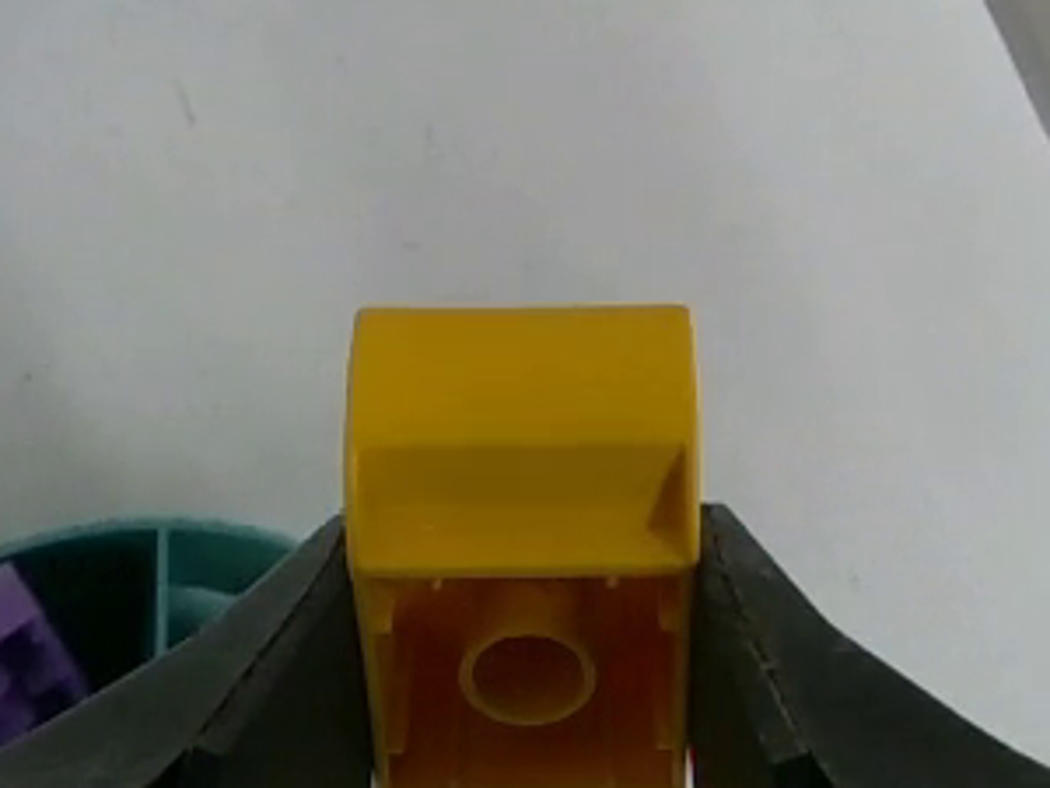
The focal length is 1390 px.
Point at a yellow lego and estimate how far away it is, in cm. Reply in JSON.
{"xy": [519, 443], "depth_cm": 12.5}
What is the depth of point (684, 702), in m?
0.140
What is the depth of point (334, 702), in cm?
11.6
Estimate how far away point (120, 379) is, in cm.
33.4
